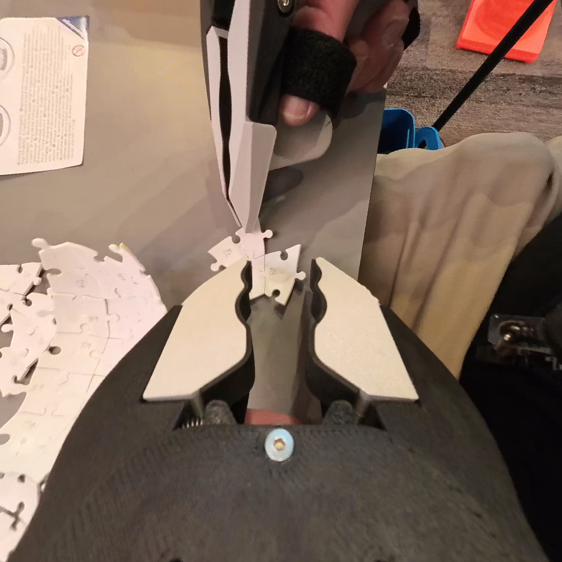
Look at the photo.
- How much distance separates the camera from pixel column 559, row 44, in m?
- Approximately 0.913 m.
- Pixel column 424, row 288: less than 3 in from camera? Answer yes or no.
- No.
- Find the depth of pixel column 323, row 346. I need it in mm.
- The depth is 75 mm.
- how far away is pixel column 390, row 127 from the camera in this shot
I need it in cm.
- Looks like 68.9 cm.
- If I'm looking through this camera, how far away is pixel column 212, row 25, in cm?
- That's 11.9 cm.
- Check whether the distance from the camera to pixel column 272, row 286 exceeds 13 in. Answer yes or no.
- No.
